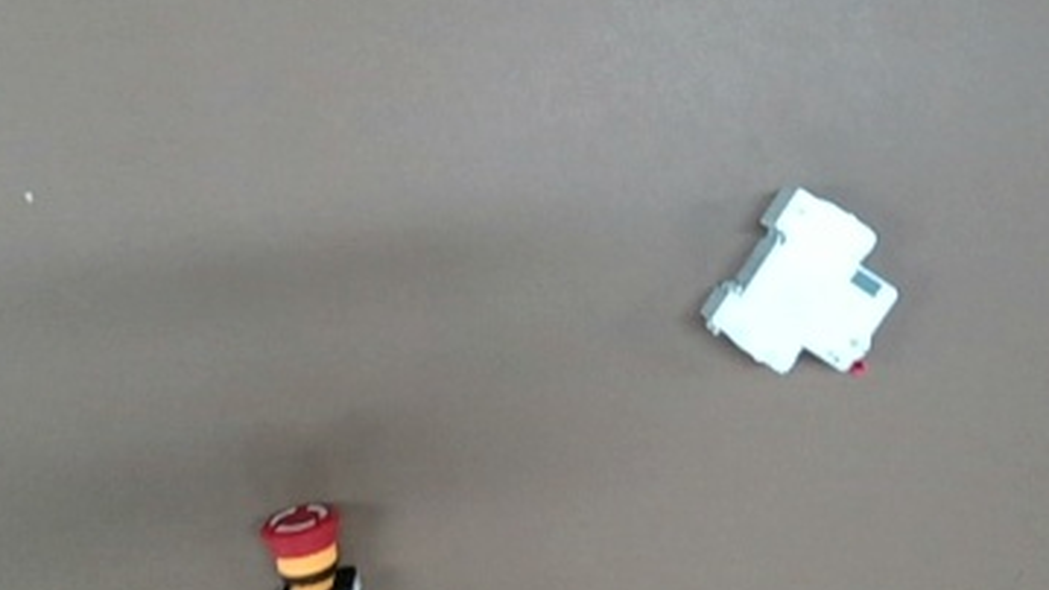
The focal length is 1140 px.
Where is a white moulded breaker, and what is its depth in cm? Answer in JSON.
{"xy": [802, 296], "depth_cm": 51.5}
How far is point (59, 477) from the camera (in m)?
0.561
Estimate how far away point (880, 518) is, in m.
0.565
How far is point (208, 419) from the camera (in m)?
0.557
